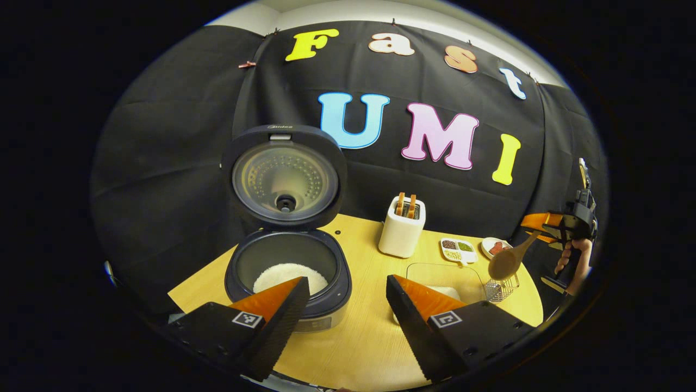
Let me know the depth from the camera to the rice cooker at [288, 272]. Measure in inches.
14.3 inches

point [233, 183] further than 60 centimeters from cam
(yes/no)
No

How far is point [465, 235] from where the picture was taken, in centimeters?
77.9 centimeters

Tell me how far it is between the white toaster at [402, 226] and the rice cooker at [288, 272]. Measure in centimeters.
35.1 centimeters

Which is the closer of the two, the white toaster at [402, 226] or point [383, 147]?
The white toaster at [402, 226]

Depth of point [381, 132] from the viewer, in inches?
28.7 inches

